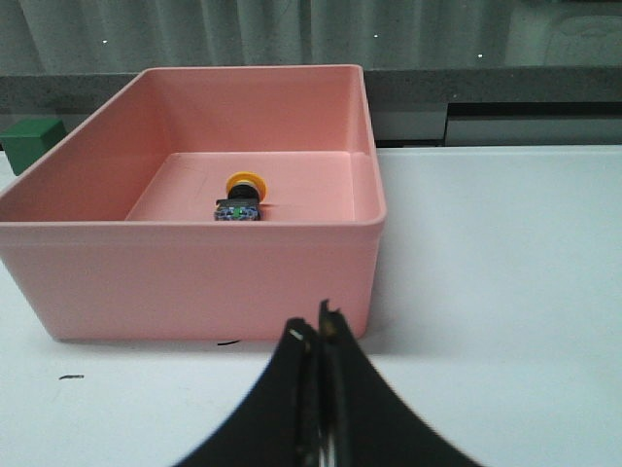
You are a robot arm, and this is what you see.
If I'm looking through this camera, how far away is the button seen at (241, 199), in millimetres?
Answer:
About 420 mm
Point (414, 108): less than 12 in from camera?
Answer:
No
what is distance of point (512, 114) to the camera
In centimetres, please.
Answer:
About 57.4 cm
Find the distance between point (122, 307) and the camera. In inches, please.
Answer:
About 12.1 in
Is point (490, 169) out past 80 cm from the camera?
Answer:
No
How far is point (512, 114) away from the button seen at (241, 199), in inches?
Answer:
About 14.0 in
